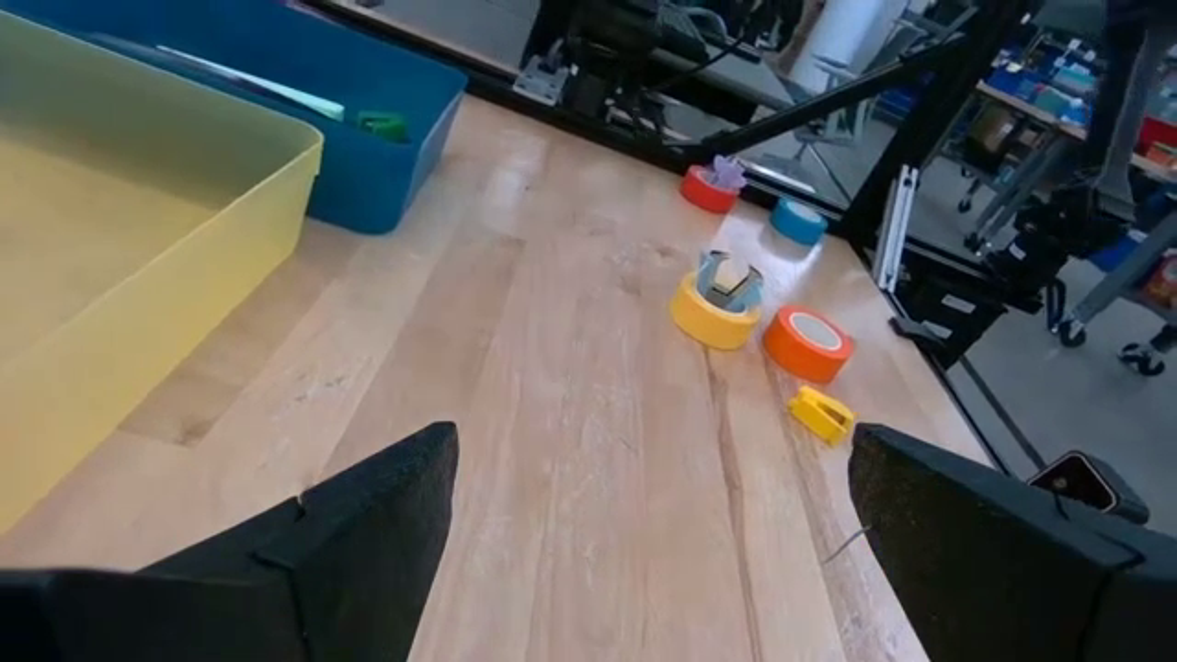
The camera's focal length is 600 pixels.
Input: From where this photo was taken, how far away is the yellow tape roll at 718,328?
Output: about 41.4 cm
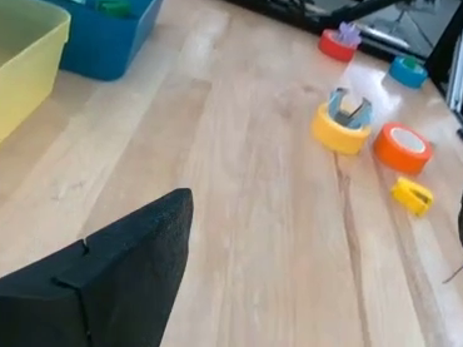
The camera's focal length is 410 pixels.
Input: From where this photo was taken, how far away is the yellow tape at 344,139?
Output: about 41.9 cm
